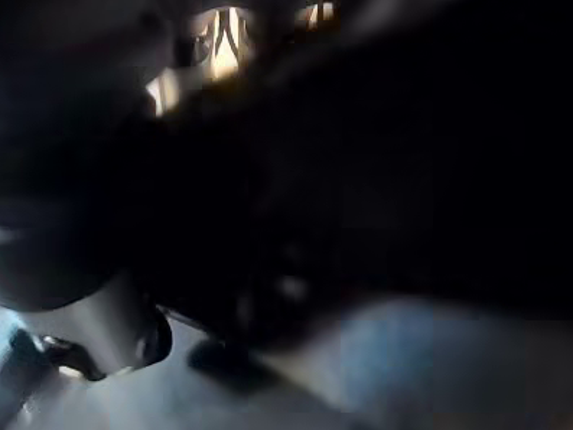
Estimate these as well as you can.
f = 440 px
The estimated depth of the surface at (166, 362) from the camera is 0.125 m.
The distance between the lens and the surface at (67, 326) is 0.086 m.
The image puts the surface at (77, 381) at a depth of 0.183 m.
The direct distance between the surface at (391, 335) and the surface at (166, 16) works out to 0.061 m.
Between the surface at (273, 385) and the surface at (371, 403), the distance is 0.023 m.
